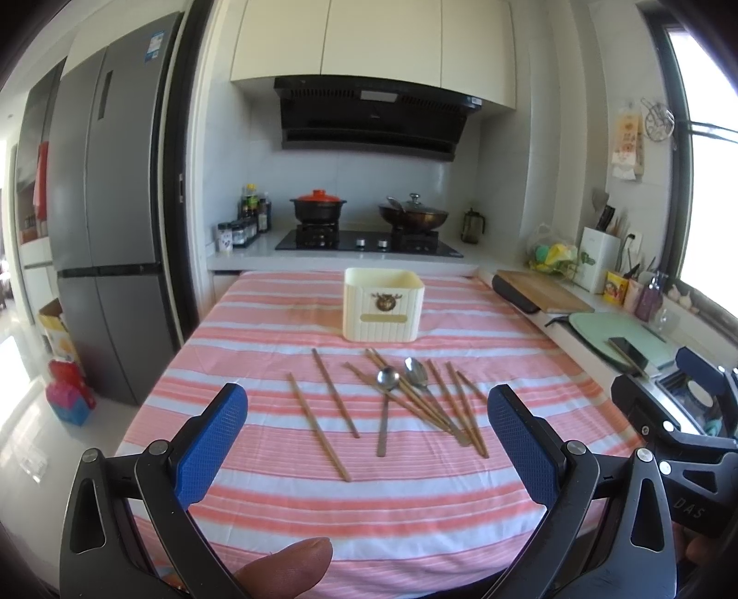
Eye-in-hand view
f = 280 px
Compare pixel <317, 521> with pixel <562, 476>: which one is closer to the camera? Reply in plain English.
Answer: Looking at pixel <317, 521> and pixel <562, 476>, what sits nearer the lens is pixel <562, 476>.
How far are pixel <536, 293> and pixel <261, 305> from each other? (in centimetres) Reply in plain English.
Answer: Going straight from pixel <536, 293> to pixel <261, 305> covers 77.9 cm.
What distance is the bench at <258, 506> from the camera at? (in centimetres) Reply in plain English.
Answer: The depth of the bench at <258, 506> is 24.3 cm.
In this photo, does pixel <268, 529> lie less than 50 cm from the point the shot was taken from?
Answer: Yes.
What's the camera depth reading for pixel <536, 293>? (in centimetres) Reply in plain English.
Answer: In this image, the depth of pixel <536, 293> is roughly 73.9 cm.
Give me the depth of pixel <261, 305>. (in centimetres) Reply in plain English.
Answer: Relative to the camera, pixel <261, 305> sits at a depth of 70.7 cm.
Would you say pixel <462, 104> sits under 50 cm away from the camera?
Answer: No.
